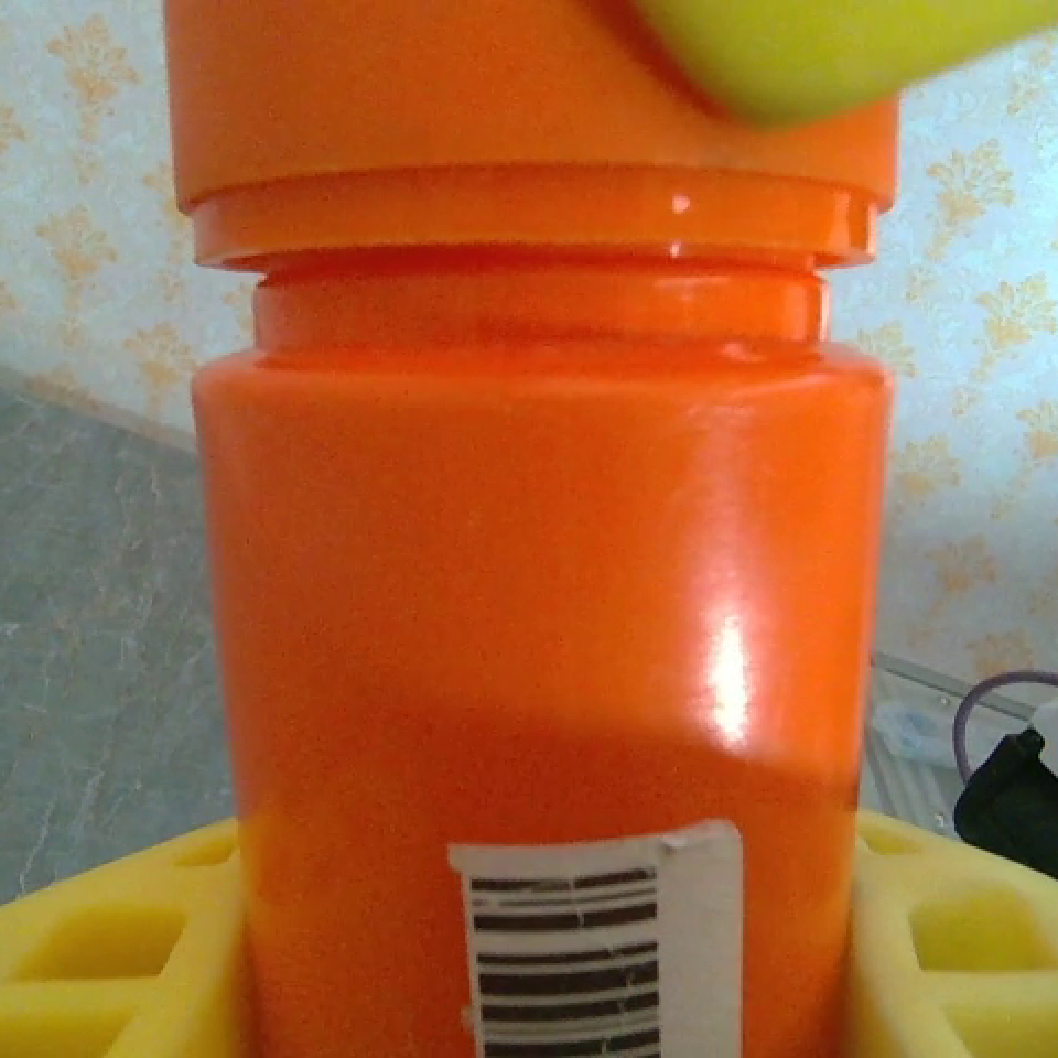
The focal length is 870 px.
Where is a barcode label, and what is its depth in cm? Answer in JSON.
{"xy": [605, 942], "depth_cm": 5.5}
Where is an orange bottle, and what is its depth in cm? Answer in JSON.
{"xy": [545, 450], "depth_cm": 4.7}
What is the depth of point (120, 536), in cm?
50.9
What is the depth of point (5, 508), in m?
0.497
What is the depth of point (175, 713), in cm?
41.2
